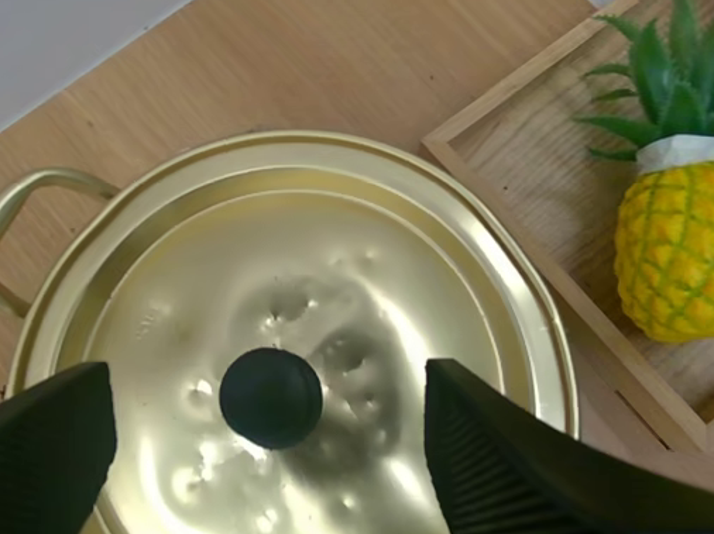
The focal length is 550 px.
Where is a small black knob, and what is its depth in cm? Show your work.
Location: (270, 390)
Edges: (249, 438), (295, 355)
Span in the image = √((295 − 249)² + (438 − 355)²) = 95 px
Real span ≈ 2.3 cm
Distance from the camera = focal length × real span ÷ span in the image = 550 × 2.3 ÷ 95 = 13.3 cm
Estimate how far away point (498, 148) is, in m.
0.248
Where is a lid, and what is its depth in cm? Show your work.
Location: (321, 248)
Edges: (16, 359), (569, 359)
Span in the image = 569 − 16 = 553 px
Real span ≈ 16.9 cm
Distance from the camera = focal length × real span ÷ span in the image = 550 × 16.9 ÷ 553 = 16.8 cm
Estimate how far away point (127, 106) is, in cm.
28.0
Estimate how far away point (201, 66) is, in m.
0.282
